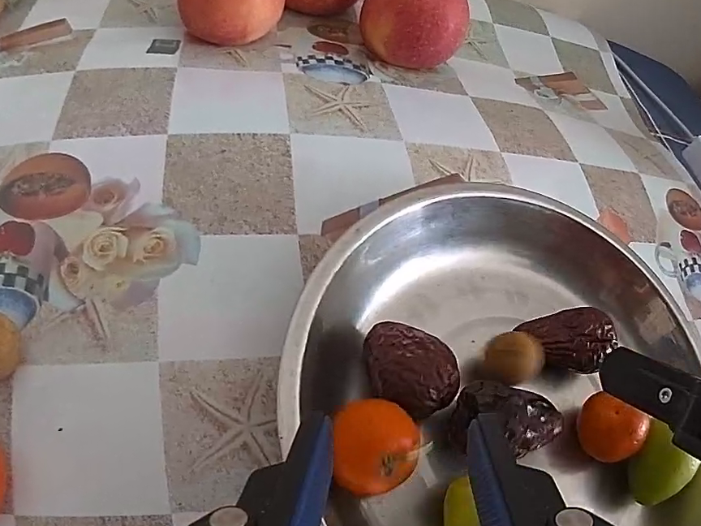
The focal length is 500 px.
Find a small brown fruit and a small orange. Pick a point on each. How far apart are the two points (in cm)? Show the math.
Small brown fruit: pixel (514, 355), depth ≈ 22.1 cm
Small orange: pixel (375, 435), depth ≈ 17.1 cm
Difference across the image ≈ 6.5 cm
Depth difference = 22.1 − 17.1 = 5.0 cm
Straight-line distance = √(difference across the image² + depth difference²) = √(6.5² + 5.0²) = 8.2 cm
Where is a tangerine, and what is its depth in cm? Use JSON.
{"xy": [609, 428], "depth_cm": 21.0}
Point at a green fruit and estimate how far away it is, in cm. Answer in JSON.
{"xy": [659, 468], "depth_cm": 20.7}
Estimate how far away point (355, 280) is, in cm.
21.1
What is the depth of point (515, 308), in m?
0.258
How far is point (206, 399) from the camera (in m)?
0.186
